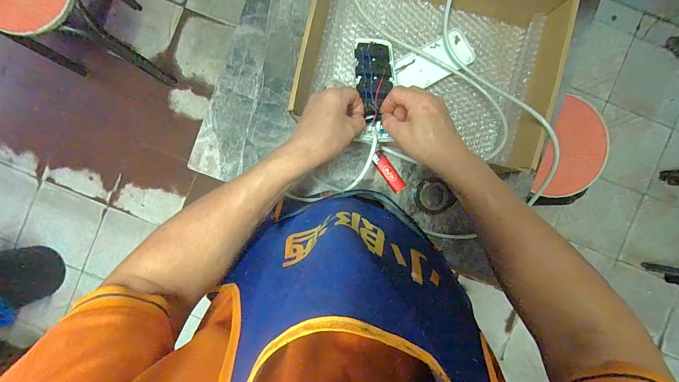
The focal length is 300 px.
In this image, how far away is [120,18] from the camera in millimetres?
1175

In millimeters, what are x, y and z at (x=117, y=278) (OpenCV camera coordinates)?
(-193, 76, 259)

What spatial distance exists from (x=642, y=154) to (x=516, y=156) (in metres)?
1.12

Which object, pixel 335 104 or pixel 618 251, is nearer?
pixel 335 104

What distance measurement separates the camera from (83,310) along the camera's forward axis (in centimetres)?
22.7

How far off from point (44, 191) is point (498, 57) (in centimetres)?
169.4

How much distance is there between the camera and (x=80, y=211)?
1237 millimetres

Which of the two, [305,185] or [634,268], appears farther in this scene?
[634,268]

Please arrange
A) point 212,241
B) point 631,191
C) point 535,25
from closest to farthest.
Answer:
point 212,241 < point 535,25 < point 631,191

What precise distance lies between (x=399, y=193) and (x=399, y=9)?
320 mm

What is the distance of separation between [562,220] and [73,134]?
6.991 feet

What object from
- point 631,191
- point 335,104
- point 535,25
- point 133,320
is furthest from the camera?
point 631,191

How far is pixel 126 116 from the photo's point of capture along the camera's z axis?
4.052ft

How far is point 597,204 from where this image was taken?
4.006 feet

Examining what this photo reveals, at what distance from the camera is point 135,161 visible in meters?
1.24

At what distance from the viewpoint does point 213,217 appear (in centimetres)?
29.9

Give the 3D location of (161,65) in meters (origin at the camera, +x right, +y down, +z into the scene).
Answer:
(-0.727, -0.514, 1.215)

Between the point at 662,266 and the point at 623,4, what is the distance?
110.8 centimetres

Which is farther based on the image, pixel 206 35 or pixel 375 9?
pixel 206 35

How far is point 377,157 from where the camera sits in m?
0.53

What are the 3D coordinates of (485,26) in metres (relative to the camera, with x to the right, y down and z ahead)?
(0.251, -0.282, 0.511)

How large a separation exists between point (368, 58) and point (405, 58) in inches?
3.01

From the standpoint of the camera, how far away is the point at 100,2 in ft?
3.73
